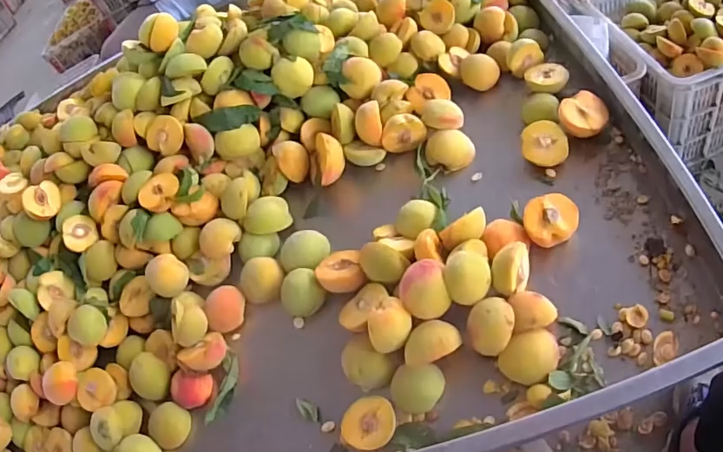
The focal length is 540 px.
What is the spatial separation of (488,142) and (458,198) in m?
0.106

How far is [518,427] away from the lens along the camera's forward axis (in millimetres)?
452

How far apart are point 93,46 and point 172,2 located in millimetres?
821

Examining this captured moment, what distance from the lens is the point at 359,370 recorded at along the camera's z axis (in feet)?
1.852

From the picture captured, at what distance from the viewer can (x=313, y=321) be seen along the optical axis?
0.652 metres

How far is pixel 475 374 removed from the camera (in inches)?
21.64

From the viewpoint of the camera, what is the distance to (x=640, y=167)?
2.046 feet

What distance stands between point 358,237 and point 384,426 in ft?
1.120

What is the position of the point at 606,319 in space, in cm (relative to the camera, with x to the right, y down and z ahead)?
(26.4, 10.0, 52.8)

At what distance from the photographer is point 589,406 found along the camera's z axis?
0.446 m

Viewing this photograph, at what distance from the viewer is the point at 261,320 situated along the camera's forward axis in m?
0.676

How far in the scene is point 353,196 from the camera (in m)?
0.786

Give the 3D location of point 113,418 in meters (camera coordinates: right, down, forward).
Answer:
(-0.316, 0.239, 0.591)

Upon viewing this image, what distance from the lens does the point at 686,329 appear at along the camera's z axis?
1.601 feet

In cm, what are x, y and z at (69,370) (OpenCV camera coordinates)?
(-40.5, 19.5, 63.9)
